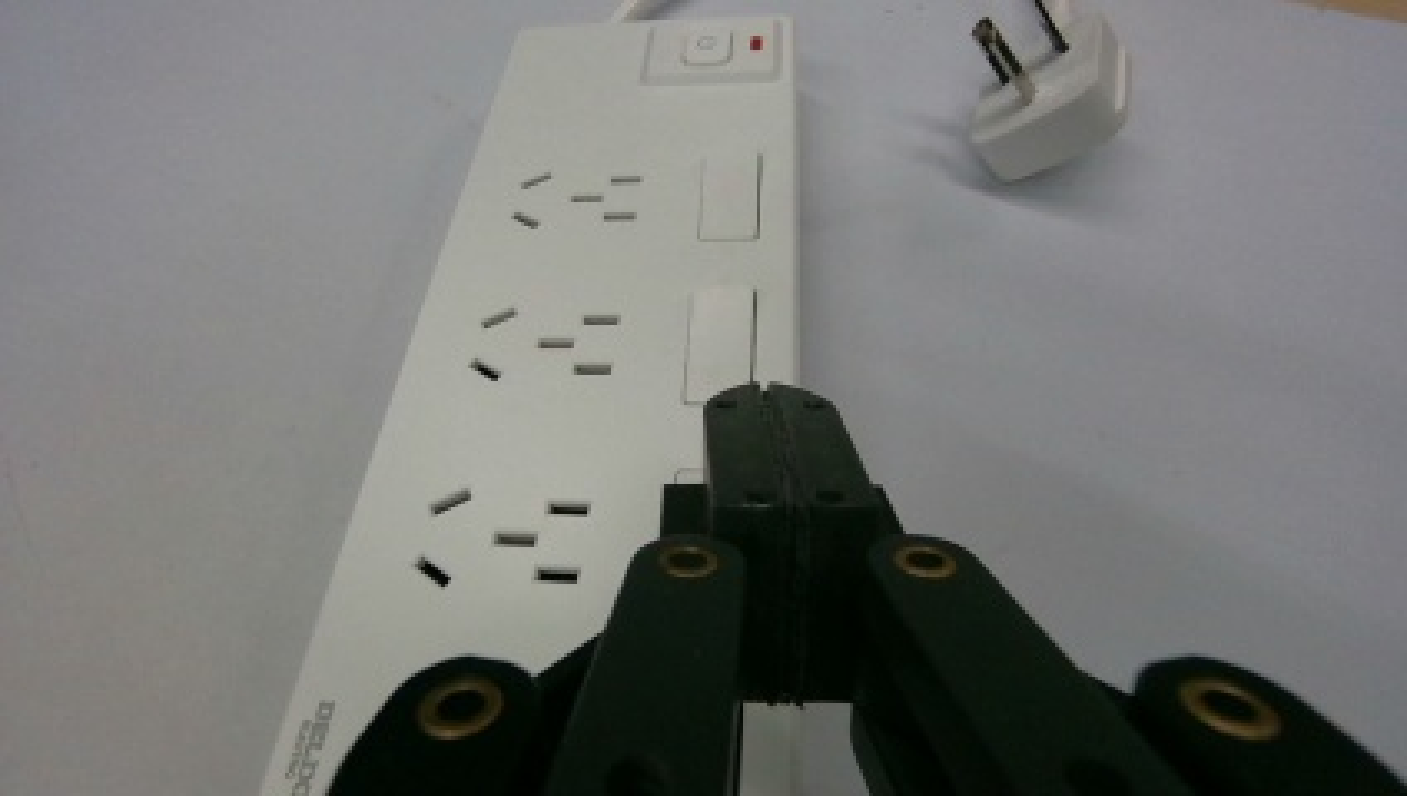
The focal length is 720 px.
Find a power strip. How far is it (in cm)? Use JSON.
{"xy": [608, 310], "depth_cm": 15.8}
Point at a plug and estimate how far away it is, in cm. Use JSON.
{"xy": [1053, 111], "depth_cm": 17.5}
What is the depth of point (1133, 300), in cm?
17.6
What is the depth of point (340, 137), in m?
0.240
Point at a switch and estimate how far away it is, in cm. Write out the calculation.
Location: (731, 167)
Opposite edges: (701, 197), (758, 197)
Size in the image = 758 - 701 = 57 px
Physical size ~ 1.3 cm
Distance = focal length * physical size / size in the image = 720 * 1.3 / 57 = 16.4 cm
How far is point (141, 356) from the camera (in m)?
0.196
